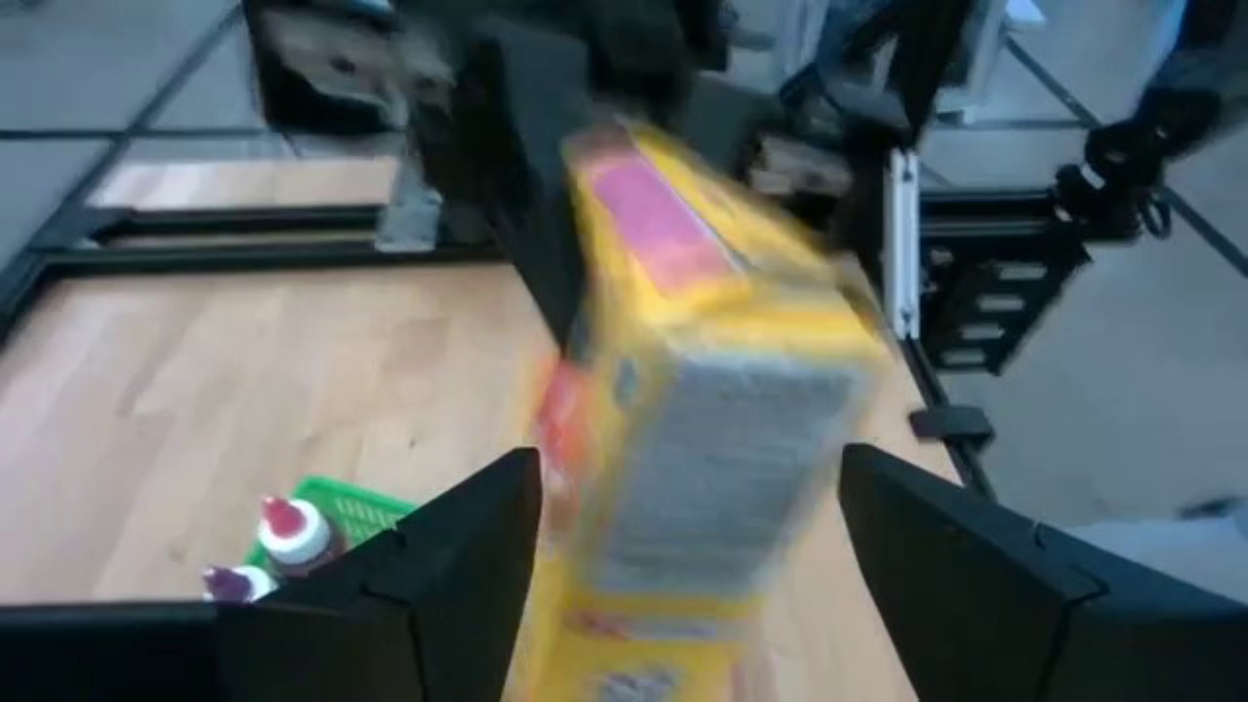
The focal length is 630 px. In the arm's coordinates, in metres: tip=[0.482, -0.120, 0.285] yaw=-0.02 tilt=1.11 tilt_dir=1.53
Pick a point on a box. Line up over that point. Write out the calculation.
Box: pixel (687, 390)
Going straight down, the gripper lands at: (687, 467)
Gap right in the image ≈ -0.004 m
Gap up in the image ≈ -0.006 m, ignoring height (the point only appears above the landing spot because of the viewpoint)
Image right, in the arm's axes = (cos(yaw), sin(yaw)) = (cos(-0.02), sin(-0.02)) = (1.000, -0.020)
Image up, in the arm's axes = (-sin(yaw), cos(yaw)) = (0.020, 1.000)
Move = gap right × image right + gap up × image up = -0.004 × (1.000, -0.020) + (-0.006) × (0.020, 1.000) = (-0.004, -0.006) m
Target = tip + move = (0.482, -0.120) + (-0.004, -0.006) = (0.478, -0.126) m
Distance to move = √((-0.004)² + (-0.006)²) = 0.007 m
Lined up to begin with (within 0.02 m)? 0.007 < 0.02, so yes
